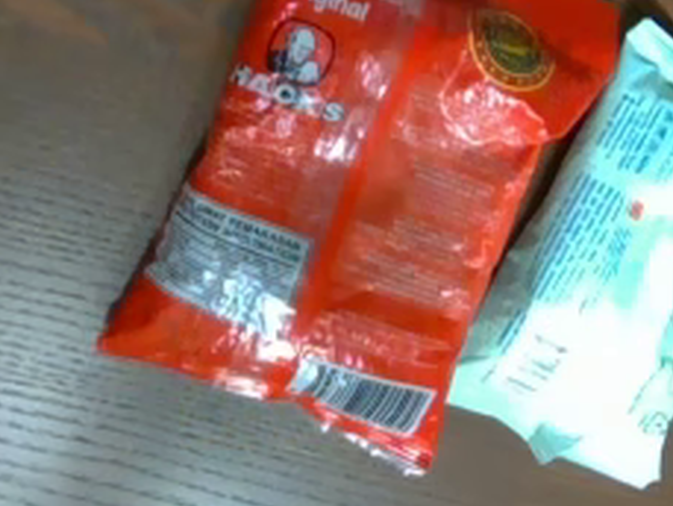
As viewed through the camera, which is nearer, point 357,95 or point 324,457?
point 357,95

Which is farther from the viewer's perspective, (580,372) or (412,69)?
(580,372)

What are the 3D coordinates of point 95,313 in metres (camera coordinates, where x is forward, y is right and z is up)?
(0.301, -0.077, -0.019)

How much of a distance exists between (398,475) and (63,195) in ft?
0.479

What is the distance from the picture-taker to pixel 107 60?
282 millimetres

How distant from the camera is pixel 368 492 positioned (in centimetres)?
33.0

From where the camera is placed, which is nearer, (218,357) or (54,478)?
(218,357)

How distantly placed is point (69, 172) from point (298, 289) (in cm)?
8.1

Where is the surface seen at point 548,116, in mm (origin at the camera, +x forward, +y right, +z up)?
(272, 59, 39)

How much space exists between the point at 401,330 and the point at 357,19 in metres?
0.090

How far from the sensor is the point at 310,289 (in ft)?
0.896

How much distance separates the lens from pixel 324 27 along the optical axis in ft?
0.834

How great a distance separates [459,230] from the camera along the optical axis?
0.276 meters

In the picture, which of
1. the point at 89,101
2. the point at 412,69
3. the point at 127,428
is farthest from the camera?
the point at 127,428

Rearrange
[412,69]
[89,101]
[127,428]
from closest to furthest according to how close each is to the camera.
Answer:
[412,69], [89,101], [127,428]

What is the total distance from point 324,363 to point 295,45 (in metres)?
0.091

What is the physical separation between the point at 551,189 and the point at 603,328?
0.147 feet

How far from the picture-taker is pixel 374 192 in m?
0.271

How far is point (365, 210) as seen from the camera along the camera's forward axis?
27.1 centimetres

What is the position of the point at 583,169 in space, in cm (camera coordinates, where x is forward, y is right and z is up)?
(28.9, 7.3, 2.5)

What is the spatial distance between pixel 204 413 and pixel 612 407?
130 millimetres

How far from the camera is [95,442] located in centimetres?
31.2

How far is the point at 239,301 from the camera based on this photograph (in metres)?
0.272
